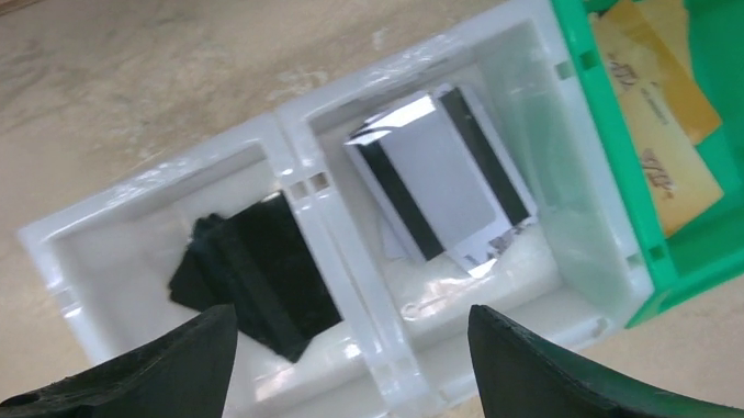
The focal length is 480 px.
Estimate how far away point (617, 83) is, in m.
0.269
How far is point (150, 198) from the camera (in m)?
0.211
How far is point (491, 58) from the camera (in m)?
0.245
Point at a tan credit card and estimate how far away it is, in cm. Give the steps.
Location: (684, 187)
Edge pixels: (621, 98), (696, 216)
Span in the image = √((696 - 621)² + (216 - 98)²) = 140 px
Actual span ≈ 8.5 cm
Distance from the camera = focal length × actual span / span in the image = 480 × 8.5 / 140 = 29.1 cm
